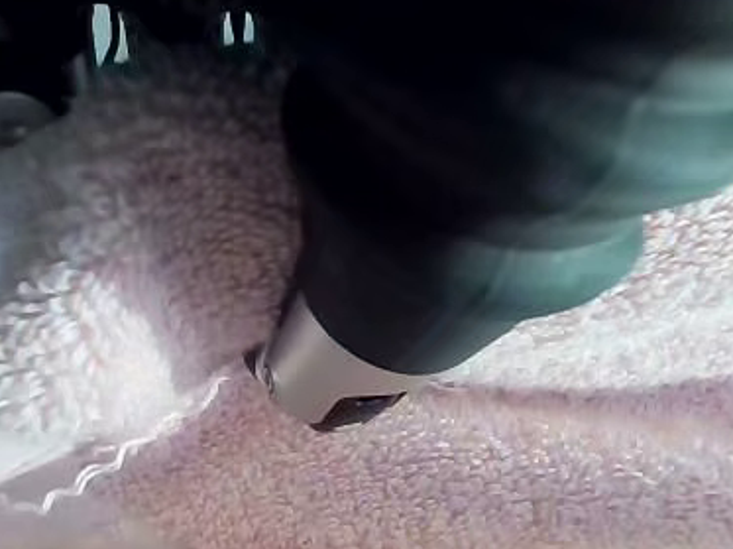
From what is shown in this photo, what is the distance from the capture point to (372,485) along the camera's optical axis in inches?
4.33

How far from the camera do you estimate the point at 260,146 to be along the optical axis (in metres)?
0.095

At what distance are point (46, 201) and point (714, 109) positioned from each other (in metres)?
0.095

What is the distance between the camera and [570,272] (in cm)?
7.2

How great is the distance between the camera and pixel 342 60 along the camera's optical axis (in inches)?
2.40

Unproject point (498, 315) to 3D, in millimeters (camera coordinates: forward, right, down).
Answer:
(74, 16, 5)

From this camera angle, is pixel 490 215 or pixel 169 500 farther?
pixel 169 500

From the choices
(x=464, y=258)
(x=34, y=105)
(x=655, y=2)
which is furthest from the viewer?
(x=34, y=105)

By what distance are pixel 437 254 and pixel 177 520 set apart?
80 mm

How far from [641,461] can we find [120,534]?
9.7 centimetres

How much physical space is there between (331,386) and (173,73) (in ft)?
0.184

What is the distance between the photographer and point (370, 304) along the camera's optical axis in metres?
0.075

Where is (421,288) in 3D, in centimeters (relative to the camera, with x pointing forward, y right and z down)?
(7.1, 0.6, 0.2)

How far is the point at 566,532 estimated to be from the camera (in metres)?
0.106

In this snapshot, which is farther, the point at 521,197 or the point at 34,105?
the point at 34,105

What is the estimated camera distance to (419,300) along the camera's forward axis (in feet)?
0.237

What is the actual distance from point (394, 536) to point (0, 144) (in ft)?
0.325

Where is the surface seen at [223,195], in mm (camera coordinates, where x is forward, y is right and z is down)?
(96, -24, -13)

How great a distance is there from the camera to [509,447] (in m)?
0.109

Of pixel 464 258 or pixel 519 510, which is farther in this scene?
pixel 519 510

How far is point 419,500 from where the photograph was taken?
10.9cm

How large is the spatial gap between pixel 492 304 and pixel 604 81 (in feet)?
0.092

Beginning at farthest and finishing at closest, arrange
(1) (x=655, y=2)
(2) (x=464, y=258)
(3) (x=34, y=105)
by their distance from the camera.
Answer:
(3) (x=34, y=105) → (2) (x=464, y=258) → (1) (x=655, y=2)
